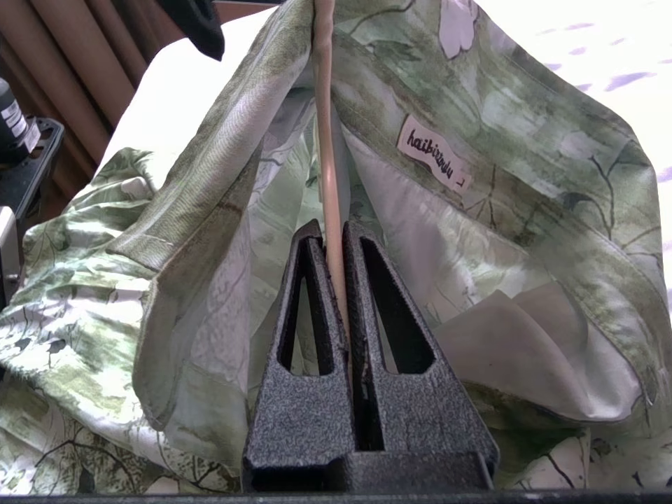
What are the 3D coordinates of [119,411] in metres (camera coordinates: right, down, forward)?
(-0.130, 0.096, 0.262)

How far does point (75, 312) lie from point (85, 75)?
1196 mm

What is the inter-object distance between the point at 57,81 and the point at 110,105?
0.503 feet

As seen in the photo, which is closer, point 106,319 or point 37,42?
point 106,319

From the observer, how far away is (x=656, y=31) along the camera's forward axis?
443 mm

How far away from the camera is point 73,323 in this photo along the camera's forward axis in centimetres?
34.0

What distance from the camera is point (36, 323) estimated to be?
0.363m

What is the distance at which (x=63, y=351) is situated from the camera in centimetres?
32.7

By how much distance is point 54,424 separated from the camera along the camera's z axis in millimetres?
282

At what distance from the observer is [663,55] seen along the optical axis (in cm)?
41.3

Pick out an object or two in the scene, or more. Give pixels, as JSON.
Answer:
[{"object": "small brand label", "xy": [432, 163]}]

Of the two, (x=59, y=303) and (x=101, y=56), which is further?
(x=101, y=56)

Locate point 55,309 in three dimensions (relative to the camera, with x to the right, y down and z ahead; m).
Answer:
(-0.236, 0.049, 0.364)

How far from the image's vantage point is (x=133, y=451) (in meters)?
0.245

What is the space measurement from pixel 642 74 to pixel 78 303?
50.7 centimetres

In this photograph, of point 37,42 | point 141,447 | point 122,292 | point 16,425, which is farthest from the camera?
point 37,42

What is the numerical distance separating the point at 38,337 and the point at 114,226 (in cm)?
11.4

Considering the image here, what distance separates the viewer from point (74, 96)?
127.8 centimetres
